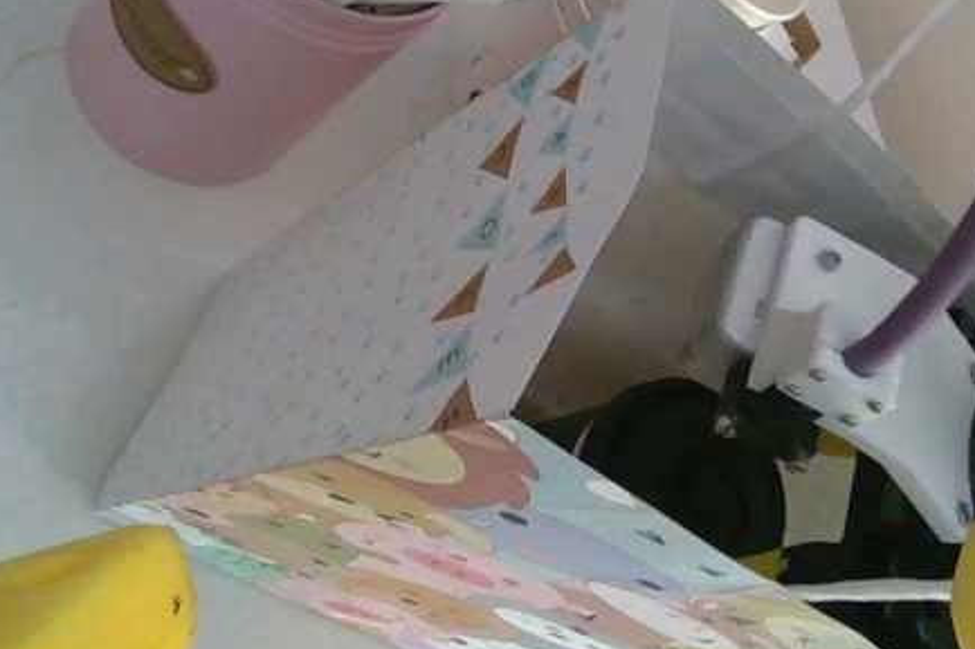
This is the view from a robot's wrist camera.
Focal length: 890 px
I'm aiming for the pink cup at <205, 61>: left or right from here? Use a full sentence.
To bring the tool in line with the pink cup at <205, 61>, nudge it left.

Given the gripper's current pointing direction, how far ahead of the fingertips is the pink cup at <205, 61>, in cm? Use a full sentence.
The remaining forward travel before the fingers are even with the pink cup at <205, 61> is 23.0 centimetres.

